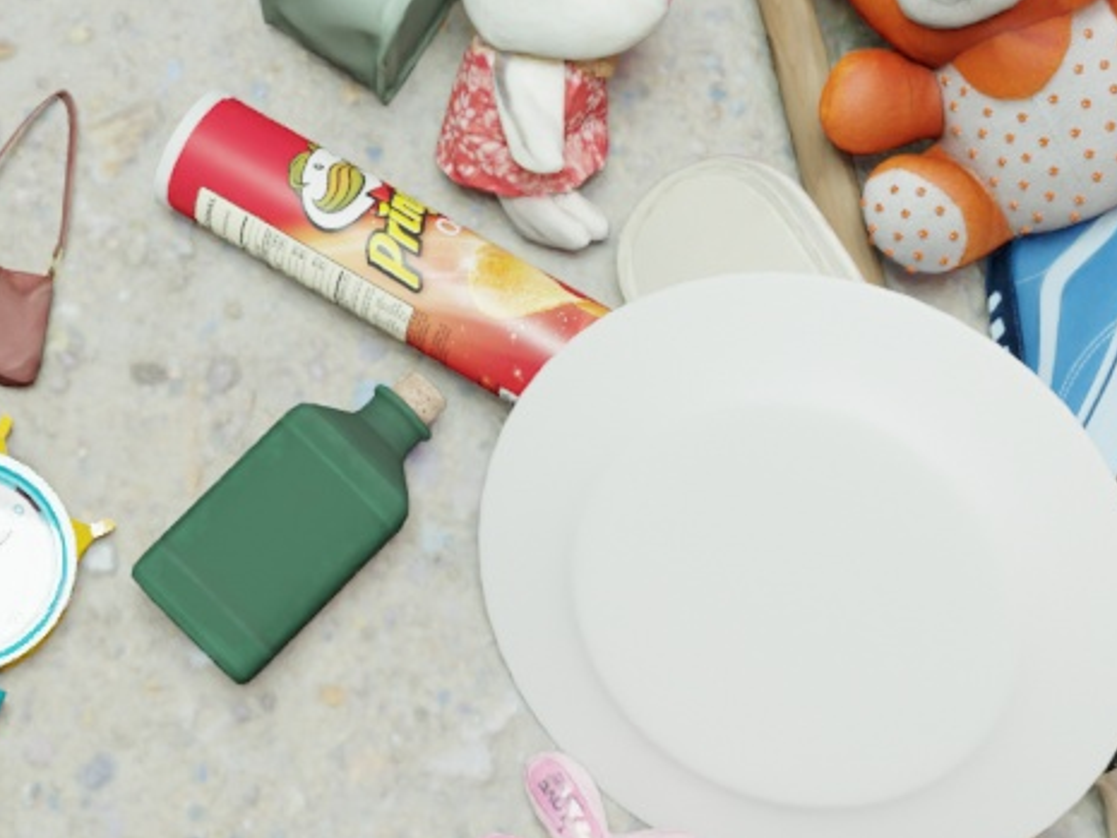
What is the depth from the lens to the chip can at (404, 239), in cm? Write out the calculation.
Opposite edges: (170, 138), (557, 354)
True size across the line of sight ≈ 16.9 cm
Size in pixels = √((557 − 170)² + (354 − 138)²) = 443 px
Focal length ≈ 2200 px
Depth = focal length × true size ÷ size in pixels = 2200 × 16.9 ÷ 443 = 83.9 cm
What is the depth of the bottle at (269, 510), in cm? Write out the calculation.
Opposite edges: (183, 634), (432, 385)
True size across the line of sight ≈ 13.3 cm
Size in pixels = √((432 − 183)² + (634 − 385)²) = 352 px
Depth = focal length × true size ÷ size in pixels = 2200 × 13.3 ÷ 352 = 83.1 cm
